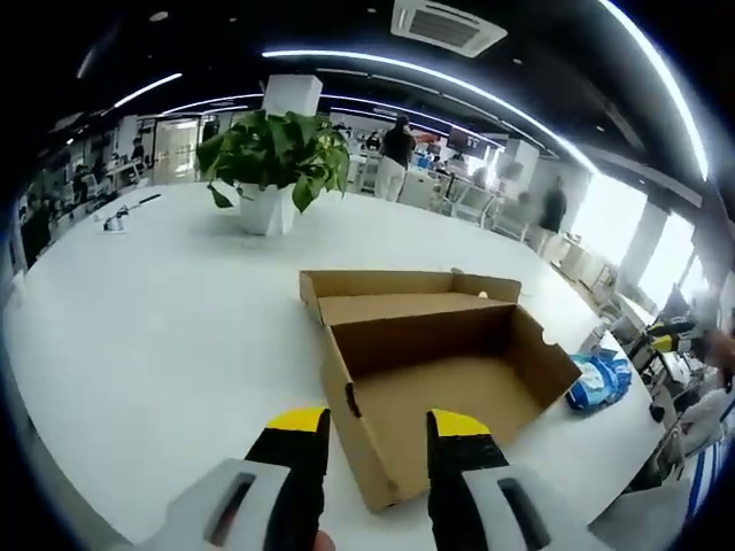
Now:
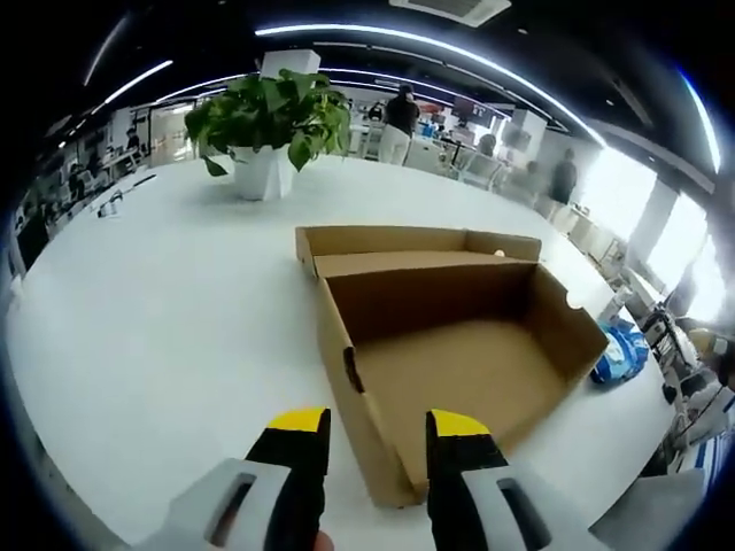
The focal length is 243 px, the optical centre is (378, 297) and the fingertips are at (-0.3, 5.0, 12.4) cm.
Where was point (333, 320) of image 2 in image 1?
[336, 361]
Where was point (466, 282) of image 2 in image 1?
[450, 324]
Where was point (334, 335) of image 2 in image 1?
[337, 374]
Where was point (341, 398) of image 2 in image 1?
[340, 424]
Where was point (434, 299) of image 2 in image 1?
[422, 338]
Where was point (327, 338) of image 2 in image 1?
[331, 372]
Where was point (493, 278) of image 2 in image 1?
[475, 319]
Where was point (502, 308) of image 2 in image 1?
[484, 345]
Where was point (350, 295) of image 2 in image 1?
[350, 337]
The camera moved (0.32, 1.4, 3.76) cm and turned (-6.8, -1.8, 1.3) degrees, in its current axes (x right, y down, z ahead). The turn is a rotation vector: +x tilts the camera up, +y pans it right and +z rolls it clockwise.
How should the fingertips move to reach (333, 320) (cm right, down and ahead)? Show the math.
In image 1: (336, 361)
Lens distortion: small
With the camera's turn undone = (336, 361) rotated by (6.8, 1.8, -1.3) degrees = (346, 332)
Parallax in x = 346 − 333 = 13 px
Pixels from centre = 346 − 378 = -32 px
Depth = (focal length × move right − pixels from centre × move ahead) / parallax = (243 × 0.32 − (-32) × 3.76) / 13 = (77.76 − (-120.32)) / 13 = 198.08 / 13 = 15.2 cm
Right of the camera = (x − centre x) × depth / focal length = (333 − 378) × 15.2 / 243 = -2.8 cm
Down from the camera = (y − centre y) × depth / focal length = (320 − 297) × 15.2 / 243 = 1.4 cm
From the fingertips = (right, down, depth) − fingertips = (-2.8, 1.4, 15.2) − (-0.3, 5.0, 12.4) = (-2.5, -3.6, 2.8) cm
Between the fingers? no
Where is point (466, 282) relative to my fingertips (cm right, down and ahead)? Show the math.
In image 1: (450, 324)
Lens distortion: too large to triangulate
Depth ≈ 25.3 cm
Right of the camera ≈ 9.7 cm
Down from the camera ≈ -1.6 cm
From the fingertips = (right, down, depth) − fingertips = (9.7, -1.6, 25.3) − (-0.3, 5.0, 12.4) = (10.0, -6.6, 12.9) cm
Between the fingers? no
